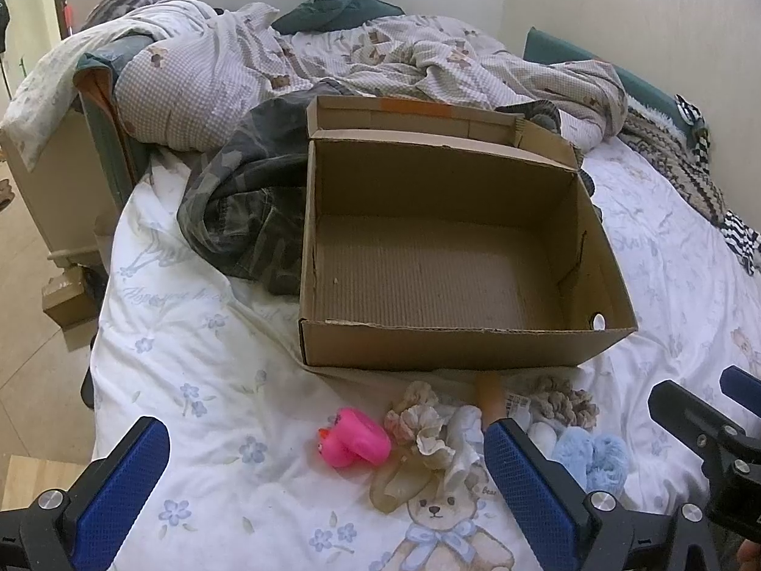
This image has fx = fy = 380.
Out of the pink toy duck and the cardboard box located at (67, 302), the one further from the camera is the cardboard box.
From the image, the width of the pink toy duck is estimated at 0.044 m.
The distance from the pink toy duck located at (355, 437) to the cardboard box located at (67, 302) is 0.930 m.
